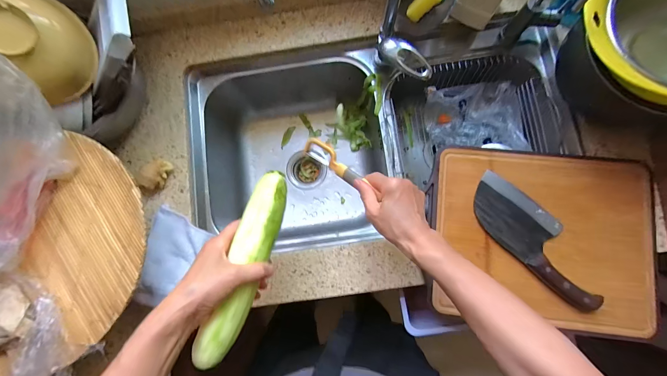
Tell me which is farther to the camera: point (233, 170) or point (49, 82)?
point (233, 170)

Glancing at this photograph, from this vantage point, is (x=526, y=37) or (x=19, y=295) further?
(x=526, y=37)

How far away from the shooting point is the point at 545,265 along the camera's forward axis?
45.7 cm

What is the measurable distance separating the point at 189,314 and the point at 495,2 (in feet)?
2.288

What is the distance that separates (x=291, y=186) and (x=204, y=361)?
47.5 cm

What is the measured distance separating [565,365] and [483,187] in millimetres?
291

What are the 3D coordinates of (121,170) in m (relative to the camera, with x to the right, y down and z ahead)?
(-0.326, -0.028, 0.433)

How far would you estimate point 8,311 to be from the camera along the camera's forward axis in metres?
0.380

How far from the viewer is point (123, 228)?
1.368 ft

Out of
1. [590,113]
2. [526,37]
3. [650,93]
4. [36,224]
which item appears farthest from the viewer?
[526,37]

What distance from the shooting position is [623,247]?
1.488 ft

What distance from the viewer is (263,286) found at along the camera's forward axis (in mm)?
369

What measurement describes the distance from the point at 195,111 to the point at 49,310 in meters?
0.402

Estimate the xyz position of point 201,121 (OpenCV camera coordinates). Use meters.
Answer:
(-0.281, -0.141, 0.599)

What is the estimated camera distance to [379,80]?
58.3 cm

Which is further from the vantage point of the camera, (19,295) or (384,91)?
(384,91)

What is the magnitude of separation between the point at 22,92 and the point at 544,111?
34.03 inches

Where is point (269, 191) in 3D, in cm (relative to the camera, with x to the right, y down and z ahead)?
(-8.9, 0.4, 39.0)

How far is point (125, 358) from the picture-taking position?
0.874 ft

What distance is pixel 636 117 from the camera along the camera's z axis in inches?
18.60

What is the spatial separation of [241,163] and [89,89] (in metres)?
0.330

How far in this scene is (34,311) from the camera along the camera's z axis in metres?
0.393

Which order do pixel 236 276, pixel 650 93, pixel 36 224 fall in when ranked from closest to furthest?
pixel 236 276
pixel 650 93
pixel 36 224
